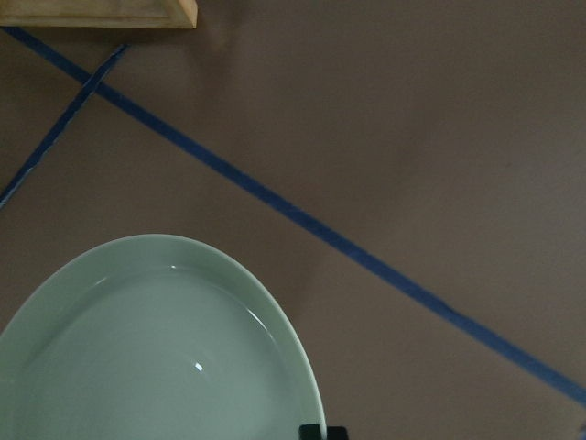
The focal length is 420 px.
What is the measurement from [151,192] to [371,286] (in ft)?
0.56

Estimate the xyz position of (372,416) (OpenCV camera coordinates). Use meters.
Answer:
(0.051, 0.126, 0.276)

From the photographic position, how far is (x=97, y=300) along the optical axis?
221 mm

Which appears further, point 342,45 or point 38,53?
point 38,53

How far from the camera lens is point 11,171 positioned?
0.32 m

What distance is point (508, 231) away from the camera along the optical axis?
28.6cm

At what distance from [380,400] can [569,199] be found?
185mm

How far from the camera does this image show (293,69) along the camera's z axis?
31.6 cm

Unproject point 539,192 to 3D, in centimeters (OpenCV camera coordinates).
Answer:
(16.7, -2.0, 28.8)

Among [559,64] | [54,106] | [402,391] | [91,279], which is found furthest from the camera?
[54,106]

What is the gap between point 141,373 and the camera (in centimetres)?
20.9

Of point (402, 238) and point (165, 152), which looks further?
point (165, 152)

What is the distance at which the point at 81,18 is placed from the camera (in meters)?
0.33

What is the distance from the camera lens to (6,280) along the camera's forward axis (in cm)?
31.0

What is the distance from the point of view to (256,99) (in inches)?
12.44

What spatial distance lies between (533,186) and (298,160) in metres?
0.16

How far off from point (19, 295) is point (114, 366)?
5.67 inches

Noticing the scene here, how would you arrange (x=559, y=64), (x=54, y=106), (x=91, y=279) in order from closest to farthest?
(x=91, y=279)
(x=559, y=64)
(x=54, y=106)

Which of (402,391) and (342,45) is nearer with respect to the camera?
(402,391)

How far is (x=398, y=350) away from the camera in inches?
11.07

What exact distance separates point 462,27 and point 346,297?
0.21 m

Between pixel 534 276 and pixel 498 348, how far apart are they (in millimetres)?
53

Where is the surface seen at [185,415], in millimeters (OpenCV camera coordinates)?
(-50, 91, 199)
